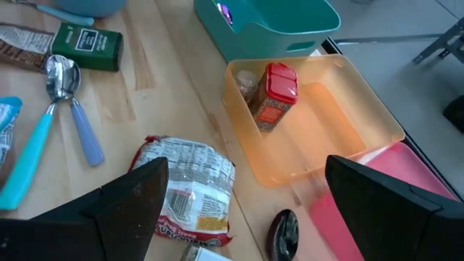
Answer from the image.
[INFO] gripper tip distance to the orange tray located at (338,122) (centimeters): 38.2
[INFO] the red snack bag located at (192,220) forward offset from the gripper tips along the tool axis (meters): 0.099
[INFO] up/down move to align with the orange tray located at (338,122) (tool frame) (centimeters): 8.8 down
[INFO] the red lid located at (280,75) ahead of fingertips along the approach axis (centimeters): 24.1
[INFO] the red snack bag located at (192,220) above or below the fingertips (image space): below
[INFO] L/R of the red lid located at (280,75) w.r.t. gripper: right
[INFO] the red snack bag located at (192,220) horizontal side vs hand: left
